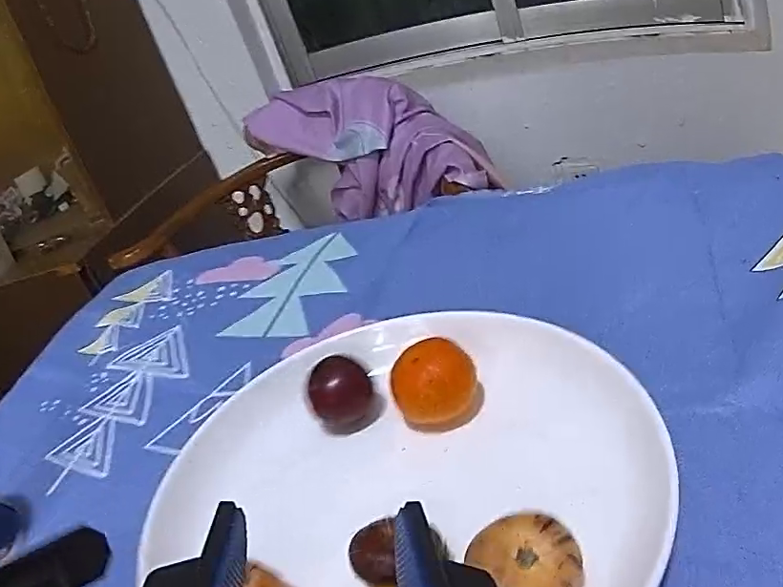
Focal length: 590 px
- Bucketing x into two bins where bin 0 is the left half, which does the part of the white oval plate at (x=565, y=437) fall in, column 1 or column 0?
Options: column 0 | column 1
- column 1
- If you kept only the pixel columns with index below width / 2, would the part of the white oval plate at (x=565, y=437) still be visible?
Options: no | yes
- no
